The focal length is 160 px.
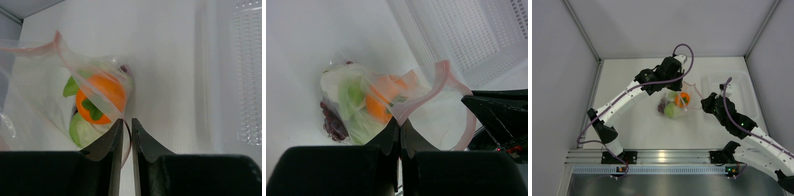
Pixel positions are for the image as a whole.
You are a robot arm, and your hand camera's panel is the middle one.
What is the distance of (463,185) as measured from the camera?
29 mm

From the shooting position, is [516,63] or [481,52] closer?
[516,63]

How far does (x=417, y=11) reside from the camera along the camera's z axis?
44.0 cm

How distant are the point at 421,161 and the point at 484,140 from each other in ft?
1.762

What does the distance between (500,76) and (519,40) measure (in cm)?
15.8

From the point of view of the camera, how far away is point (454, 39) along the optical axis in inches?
18.28

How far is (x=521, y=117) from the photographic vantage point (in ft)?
0.596

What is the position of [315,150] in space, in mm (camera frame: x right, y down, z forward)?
(-18, 11, 34)

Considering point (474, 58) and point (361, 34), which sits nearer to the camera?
point (361, 34)

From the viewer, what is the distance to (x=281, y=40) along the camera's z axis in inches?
14.75

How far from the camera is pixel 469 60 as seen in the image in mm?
477

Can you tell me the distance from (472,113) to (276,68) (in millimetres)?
433

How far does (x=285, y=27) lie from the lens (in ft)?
1.232

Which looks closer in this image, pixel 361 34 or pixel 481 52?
pixel 361 34

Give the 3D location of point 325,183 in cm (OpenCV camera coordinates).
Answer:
(-1.4, 1.6, 3.0)

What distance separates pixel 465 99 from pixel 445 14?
0.335 metres

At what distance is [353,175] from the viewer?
0.031 metres
